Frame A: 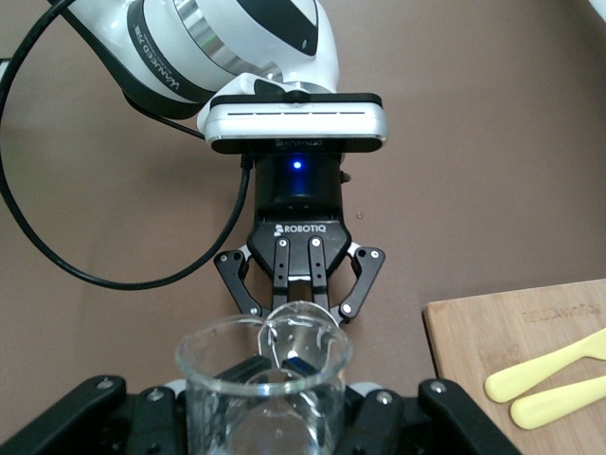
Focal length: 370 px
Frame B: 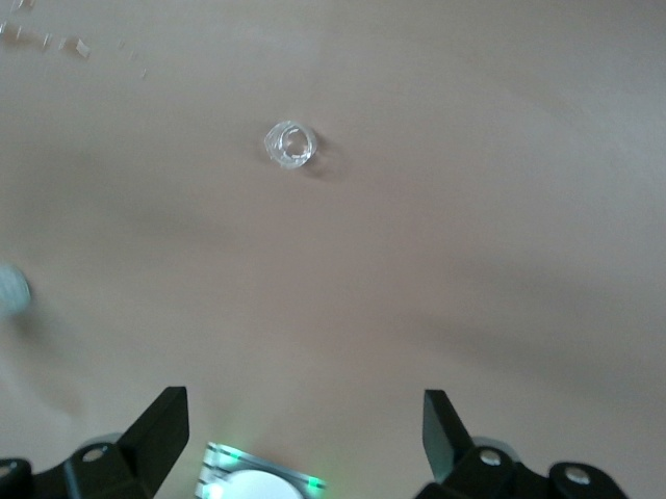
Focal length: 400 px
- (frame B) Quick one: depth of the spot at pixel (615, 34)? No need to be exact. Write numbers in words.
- forty centimetres
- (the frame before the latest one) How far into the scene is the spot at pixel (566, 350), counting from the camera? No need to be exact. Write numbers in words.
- thirty-one centimetres
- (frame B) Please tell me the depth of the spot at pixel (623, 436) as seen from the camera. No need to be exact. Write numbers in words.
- fifty-three centimetres
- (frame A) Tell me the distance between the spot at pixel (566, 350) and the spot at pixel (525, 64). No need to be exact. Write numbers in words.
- thirty-eight centimetres
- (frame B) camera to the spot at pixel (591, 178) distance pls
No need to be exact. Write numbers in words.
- forty-four centimetres
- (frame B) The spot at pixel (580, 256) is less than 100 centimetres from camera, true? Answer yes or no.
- yes
